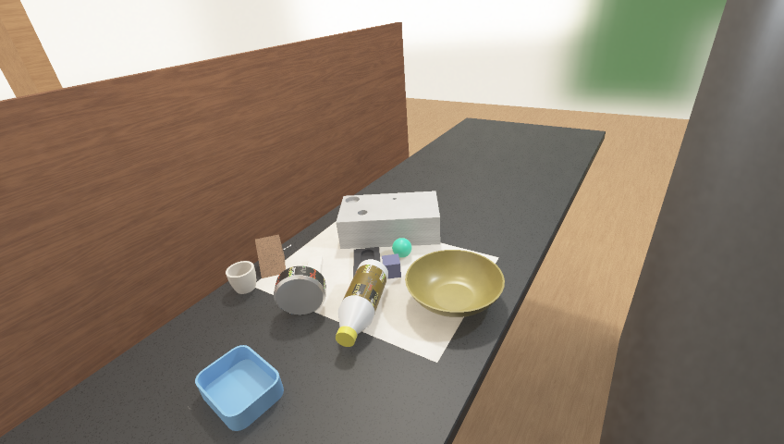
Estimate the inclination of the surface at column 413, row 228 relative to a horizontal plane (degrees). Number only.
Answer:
90
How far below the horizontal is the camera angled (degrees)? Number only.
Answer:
31
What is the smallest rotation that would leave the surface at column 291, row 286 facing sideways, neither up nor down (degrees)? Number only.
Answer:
0
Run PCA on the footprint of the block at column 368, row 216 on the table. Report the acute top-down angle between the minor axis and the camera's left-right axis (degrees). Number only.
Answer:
86
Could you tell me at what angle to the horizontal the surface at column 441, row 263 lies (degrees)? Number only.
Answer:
53
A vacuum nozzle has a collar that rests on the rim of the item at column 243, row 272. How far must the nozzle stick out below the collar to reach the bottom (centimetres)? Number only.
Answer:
4
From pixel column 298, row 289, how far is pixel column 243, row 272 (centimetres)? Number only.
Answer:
18
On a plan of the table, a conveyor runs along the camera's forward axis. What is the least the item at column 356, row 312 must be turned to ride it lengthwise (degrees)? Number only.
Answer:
15
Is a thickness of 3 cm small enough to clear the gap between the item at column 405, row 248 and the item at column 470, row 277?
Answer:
yes
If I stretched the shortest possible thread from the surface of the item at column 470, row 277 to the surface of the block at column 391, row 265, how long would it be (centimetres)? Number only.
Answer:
3
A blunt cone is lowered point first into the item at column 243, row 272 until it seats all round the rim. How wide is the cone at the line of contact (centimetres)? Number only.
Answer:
4
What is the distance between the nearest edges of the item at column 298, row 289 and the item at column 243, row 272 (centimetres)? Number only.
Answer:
8
